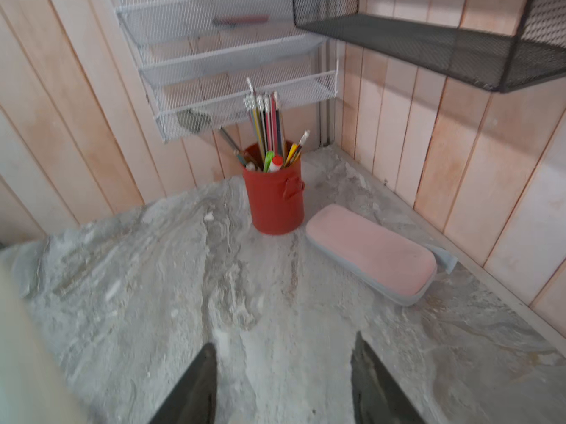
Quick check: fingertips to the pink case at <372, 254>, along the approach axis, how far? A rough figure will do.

24 cm.

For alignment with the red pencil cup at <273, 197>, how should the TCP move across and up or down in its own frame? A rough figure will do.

Left by 2 cm, then down by 10 cm.

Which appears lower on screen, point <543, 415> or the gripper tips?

Point <543, 415>.

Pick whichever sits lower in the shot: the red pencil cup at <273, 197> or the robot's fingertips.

The robot's fingertips.

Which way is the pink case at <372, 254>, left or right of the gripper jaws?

Right.

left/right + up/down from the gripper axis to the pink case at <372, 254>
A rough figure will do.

Right by 11 cm, then down by 14 cm.

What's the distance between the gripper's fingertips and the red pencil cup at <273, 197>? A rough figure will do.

33 cm.

